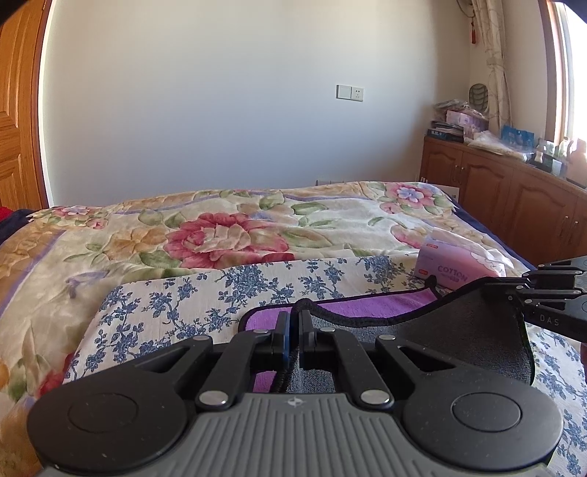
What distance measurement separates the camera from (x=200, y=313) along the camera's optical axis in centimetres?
33.7

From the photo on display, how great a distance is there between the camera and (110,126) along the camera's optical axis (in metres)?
1.168

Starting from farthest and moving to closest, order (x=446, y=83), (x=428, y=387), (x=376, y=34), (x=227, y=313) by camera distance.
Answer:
(x=446, y=83)
(x=376, y=34)
(x=227, y=313)
(x=428, y=387)

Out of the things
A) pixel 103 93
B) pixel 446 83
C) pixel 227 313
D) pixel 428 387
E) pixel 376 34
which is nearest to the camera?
pixel 428 387

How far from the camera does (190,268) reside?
472 mm

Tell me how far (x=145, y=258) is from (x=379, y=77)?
165.5 cm

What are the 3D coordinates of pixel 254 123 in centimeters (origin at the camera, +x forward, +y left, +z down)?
(139.6, 23.5, -73.3)

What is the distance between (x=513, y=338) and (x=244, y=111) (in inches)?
60.43

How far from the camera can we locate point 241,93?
1295 mm

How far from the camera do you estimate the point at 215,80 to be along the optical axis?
1.223 metres

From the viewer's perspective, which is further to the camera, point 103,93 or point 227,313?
point 103,93

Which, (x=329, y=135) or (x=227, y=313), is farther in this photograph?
(x=329, y=135)

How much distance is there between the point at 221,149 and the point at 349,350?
5.048ft

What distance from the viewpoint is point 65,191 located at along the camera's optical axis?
4.078 feet

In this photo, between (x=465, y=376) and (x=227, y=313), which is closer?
(x=465, y=376)

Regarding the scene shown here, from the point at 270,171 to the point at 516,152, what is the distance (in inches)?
54.57

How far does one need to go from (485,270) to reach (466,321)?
200mm

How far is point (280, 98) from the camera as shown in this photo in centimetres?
135.8

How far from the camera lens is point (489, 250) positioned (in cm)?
36.2

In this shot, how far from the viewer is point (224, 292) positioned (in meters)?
0.380

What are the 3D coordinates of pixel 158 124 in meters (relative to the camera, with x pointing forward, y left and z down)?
(1.257, 0.768, -0.720)

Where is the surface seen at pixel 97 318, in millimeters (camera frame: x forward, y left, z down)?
(298, 277, 89)

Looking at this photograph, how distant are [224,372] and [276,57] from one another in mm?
1619
